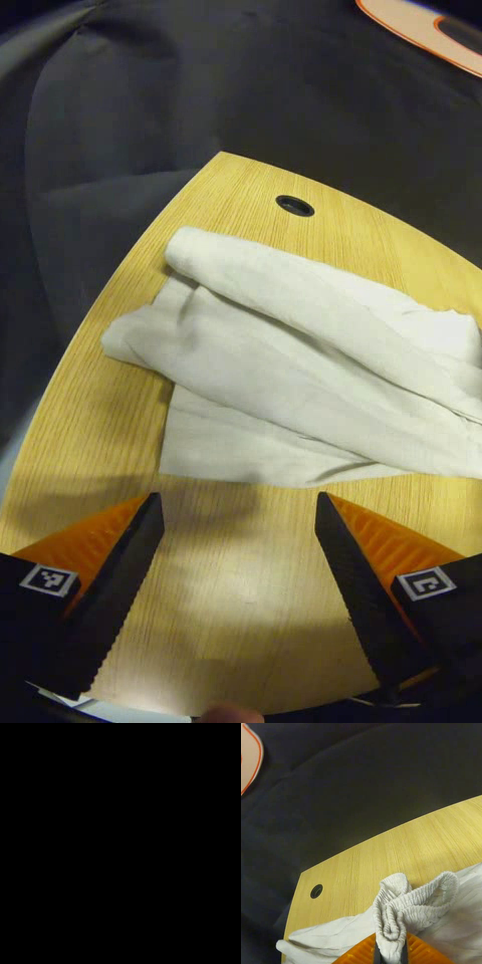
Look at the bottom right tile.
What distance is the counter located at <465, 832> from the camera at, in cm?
34.6 centimeters.
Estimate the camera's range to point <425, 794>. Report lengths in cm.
45.2 centimeters.
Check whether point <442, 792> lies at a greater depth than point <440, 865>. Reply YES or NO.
YES.
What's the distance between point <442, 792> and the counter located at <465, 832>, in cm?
18.2 centimeters.
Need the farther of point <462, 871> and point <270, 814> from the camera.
Point <270, 814>.
